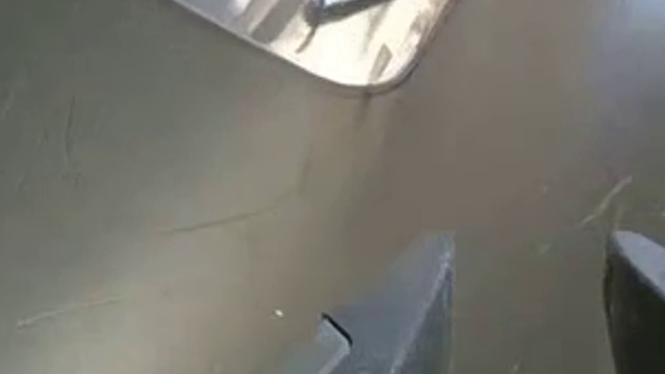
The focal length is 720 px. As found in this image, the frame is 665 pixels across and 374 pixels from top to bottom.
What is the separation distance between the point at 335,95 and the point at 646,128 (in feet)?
0.408

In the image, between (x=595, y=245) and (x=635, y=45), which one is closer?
(x=595, y=245)

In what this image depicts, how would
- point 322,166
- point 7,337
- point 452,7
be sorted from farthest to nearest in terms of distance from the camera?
point 452,7, point 322,166, point 7,337

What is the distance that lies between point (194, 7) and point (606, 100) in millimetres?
159

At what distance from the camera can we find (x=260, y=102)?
0.788 ft

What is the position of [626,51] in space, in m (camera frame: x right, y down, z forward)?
(0.125, -0.058, 0.287)

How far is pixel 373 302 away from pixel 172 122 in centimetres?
16.3

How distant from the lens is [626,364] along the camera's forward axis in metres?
0.090

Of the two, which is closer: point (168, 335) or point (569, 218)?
point (168, 335)

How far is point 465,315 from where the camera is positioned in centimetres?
21.5

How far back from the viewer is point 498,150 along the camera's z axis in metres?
0.248

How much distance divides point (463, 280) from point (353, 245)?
3.6cm

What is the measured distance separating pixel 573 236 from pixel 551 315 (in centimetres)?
3.2

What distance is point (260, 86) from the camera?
24.3 cm

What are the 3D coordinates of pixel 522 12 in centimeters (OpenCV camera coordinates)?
(7.9, -7.3, 28.6)

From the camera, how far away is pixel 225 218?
21.8 centimetres

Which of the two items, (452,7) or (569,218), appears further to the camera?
(452,7)

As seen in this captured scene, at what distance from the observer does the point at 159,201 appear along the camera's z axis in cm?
21.7

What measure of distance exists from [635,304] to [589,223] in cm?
16.2

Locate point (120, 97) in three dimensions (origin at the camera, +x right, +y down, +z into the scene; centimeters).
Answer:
(-6.4, -2.8, 23.2)

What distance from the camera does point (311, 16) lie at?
262 millimetres

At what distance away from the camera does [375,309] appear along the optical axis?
0.257ft

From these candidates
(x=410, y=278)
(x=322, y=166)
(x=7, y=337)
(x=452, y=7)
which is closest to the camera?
(x=410, y=278)
